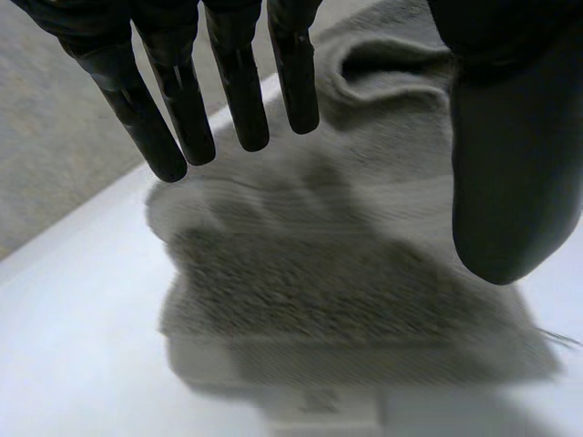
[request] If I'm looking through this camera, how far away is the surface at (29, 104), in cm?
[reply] 54.9
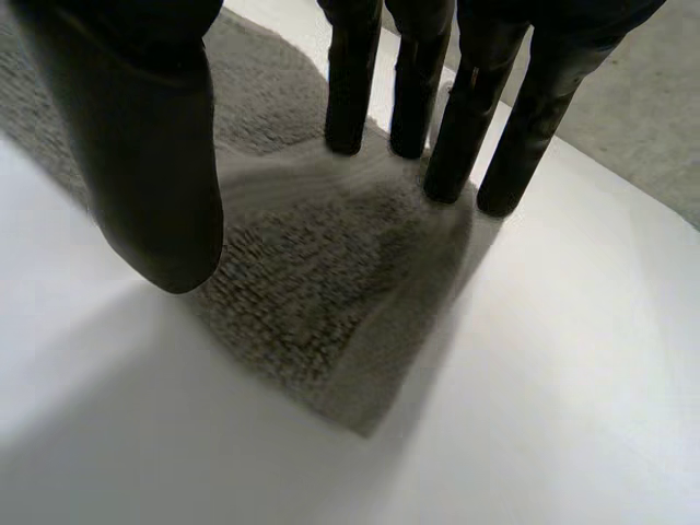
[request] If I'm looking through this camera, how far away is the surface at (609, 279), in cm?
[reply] 35.2
